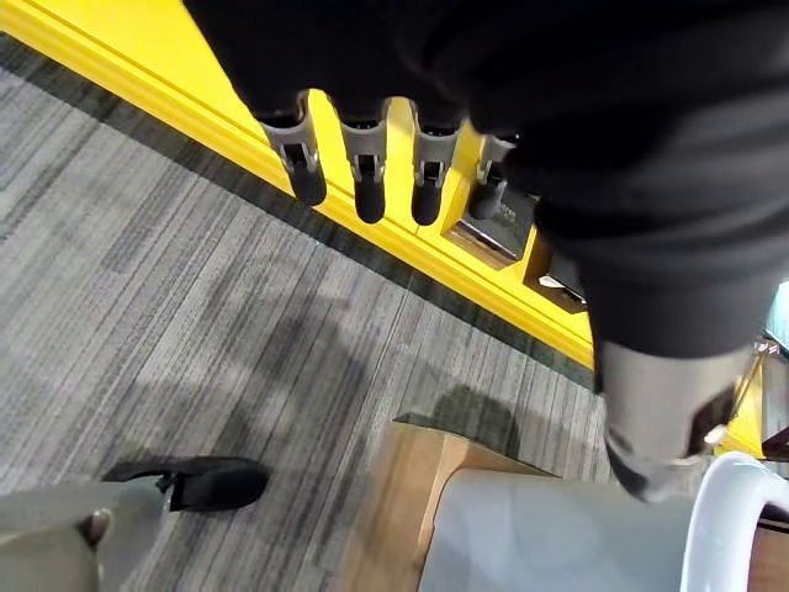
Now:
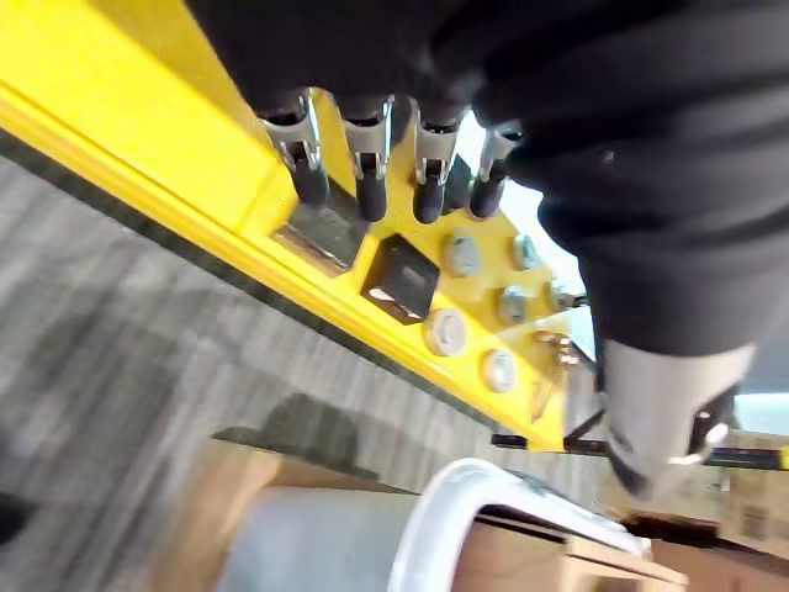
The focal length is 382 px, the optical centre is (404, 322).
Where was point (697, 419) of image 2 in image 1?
on the gripper
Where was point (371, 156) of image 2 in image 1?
on the gripper
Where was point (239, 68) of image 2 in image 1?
on the gripper
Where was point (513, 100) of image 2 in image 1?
on the gripper
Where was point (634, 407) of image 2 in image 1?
on the gripper
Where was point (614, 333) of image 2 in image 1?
on the gripper
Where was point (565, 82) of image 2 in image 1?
on the gripper
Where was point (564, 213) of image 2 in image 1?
on the gripper
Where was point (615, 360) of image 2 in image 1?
on the gripper
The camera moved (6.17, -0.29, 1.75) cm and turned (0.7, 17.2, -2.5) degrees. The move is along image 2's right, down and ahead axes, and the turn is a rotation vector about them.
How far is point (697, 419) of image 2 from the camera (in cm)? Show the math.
Same point in image 1: it moves with the camera, so can't triangulate
Estimated depth ~ 9.0 cm
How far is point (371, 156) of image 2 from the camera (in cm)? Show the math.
Same point in image 1: it moves with the camera, so can't triangulate
Estimated depth ~ 15.0 cm
